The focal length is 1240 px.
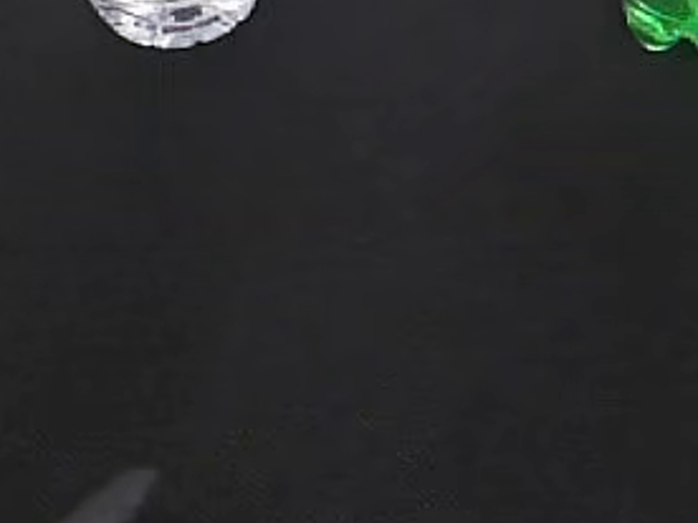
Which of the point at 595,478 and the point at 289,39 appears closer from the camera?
the point at 595,478

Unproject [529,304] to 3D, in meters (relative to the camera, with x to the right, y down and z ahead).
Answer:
(0.049, 0.012, 0.336)

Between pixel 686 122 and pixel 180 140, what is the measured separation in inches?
6.06

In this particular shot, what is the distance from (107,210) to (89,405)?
66mm

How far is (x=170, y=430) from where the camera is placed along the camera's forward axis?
0.328 m

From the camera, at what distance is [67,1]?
0.438m

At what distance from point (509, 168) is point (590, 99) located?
37mm

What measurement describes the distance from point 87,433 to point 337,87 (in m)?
0.134

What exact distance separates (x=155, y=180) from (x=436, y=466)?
13.0 cm

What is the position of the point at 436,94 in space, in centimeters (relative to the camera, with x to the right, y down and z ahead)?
(2.7, -5.2, 38.9)

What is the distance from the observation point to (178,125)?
39.5cm

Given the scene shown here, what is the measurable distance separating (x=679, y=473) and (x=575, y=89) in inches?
5.35

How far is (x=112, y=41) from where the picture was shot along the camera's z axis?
42.3 cm

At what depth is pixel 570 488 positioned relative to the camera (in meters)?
0.301

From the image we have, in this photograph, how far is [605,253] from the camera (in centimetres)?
34.3

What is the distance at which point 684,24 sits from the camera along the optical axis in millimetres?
375

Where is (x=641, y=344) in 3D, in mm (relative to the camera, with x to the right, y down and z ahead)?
(77, 22, 323)

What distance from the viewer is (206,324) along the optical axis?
13.66 inches

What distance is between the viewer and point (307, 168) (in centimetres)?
37.7
